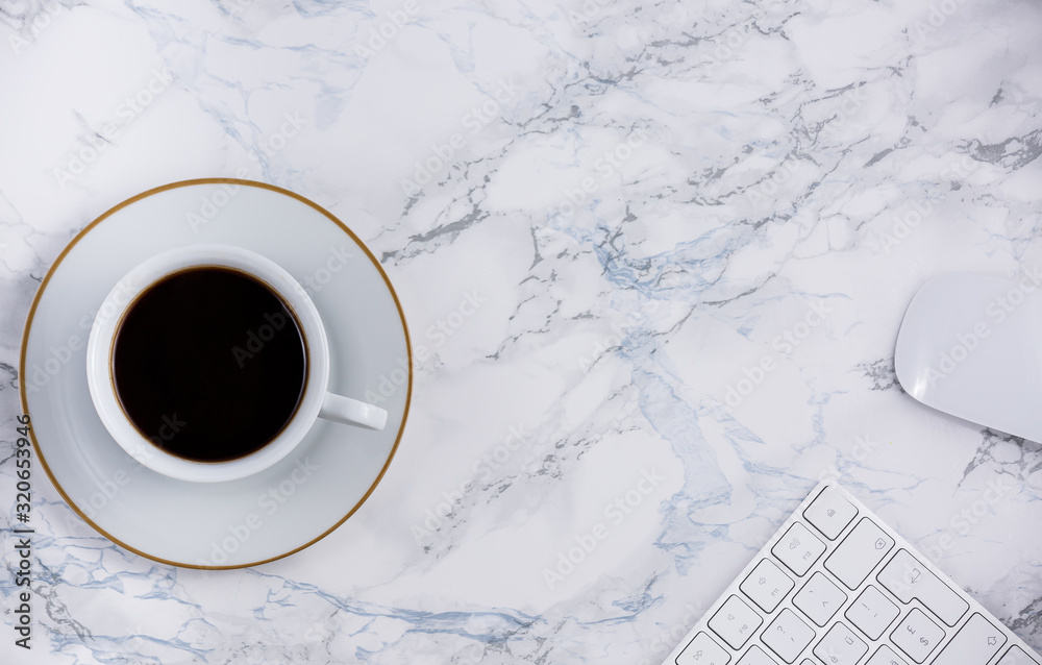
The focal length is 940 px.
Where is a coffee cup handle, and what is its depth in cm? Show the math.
Pixel: (352, 412)
Opposite edges: (322, 404), (387, 421)
Span in the image = √((387 − 322)² + (421 − 404)²) = 67 px
True span ≈ 2.4 cm
Depth = focal length × true span ÷ span in the image = 940 × 2.4 ÷ 67 = 33.7 cm
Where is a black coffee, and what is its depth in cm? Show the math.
Pixel: (208, 365)
Opposite edges: (140, 296), (279, 432)
Span in the image = √((279 − 140)² + (432 − 296)²) = 194 px
True span ≈ 7.2 cm
Depth = focal length × true span ÷ span in the image = 940 × 7.2 ÷ 194 = 34.9 cm
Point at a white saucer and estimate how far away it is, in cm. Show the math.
Pixel: (256, 497)
Opposite edges: (131, 550), (309, 203)
Span in the image = √((309 − 131)² + (550 − 203)²) = 390 px
True span ≈ 14.9 cm
Depth = focal length × true span ÷ span in the image = 940 × 14.9 ÷ 390 = 35.9 cm
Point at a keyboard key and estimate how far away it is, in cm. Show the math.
Pixel: (921, 588)
Opposite edges: (887, 564), (962, 615)
Span in the image = √((962 − 887)² + (615 − 564)²) = 91 px
True span ≈ 3.7 cm
Depth = focal length × true span ÷ span in the image = 940 × 3.7 ÷ 91 = 38.2 cm
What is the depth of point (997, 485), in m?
0.402
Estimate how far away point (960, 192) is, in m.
0.404
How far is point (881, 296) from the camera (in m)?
0.401
